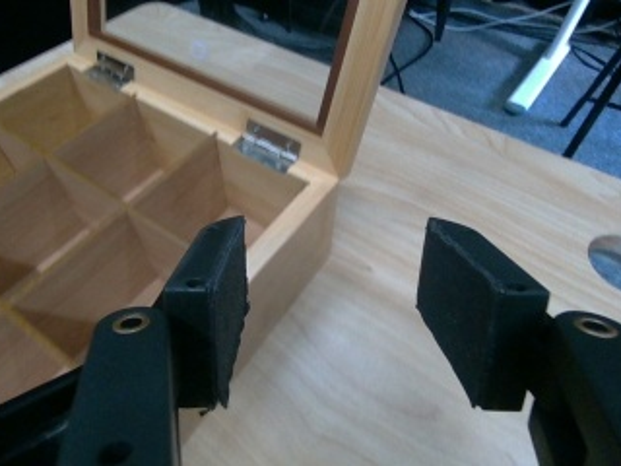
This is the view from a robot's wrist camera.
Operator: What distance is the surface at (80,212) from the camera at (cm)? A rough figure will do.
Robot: 26 centimetres
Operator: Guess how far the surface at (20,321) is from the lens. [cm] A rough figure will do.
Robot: 17 centimetres
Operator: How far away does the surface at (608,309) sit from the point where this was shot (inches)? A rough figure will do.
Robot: 11 inches
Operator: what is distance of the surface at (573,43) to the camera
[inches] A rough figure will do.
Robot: 64 inches
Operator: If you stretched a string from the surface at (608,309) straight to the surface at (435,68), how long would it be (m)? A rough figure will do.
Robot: 1.43 metres
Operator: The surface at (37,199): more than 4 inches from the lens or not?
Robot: yep
